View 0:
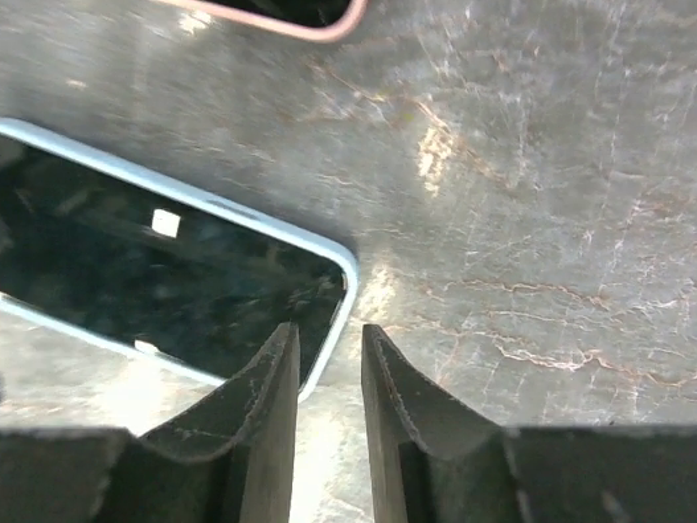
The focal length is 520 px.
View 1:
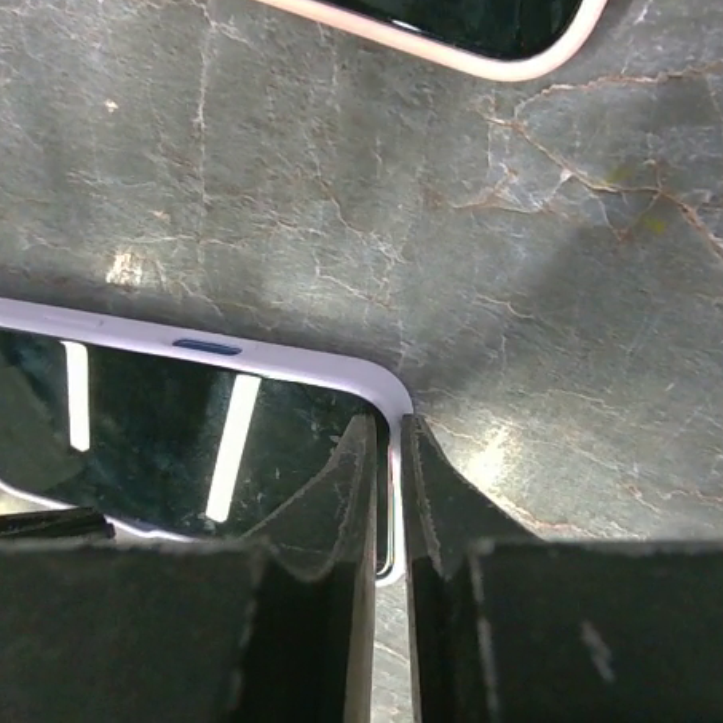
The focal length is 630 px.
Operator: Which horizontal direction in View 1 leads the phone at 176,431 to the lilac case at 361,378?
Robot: right
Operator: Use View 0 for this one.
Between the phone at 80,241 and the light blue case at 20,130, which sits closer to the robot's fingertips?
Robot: the phone
